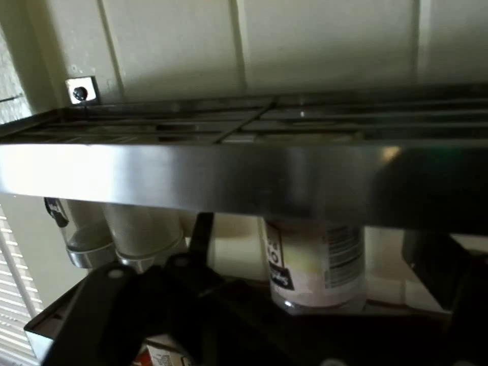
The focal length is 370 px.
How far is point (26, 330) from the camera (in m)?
0.231
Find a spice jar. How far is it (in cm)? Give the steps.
Location: (314, 265)
Endpoints: (268, 267), (364, 263)
Span in the image = √((364 − 268)² + (267 − 263)²) = 96 px
Actual span ≈ 4.1 cm
Depth = focal length × actual span ÷ span in the image = 370 × 4.1 ÷ 96 = 15.8 cm
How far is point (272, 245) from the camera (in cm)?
15.8
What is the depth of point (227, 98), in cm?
19.6
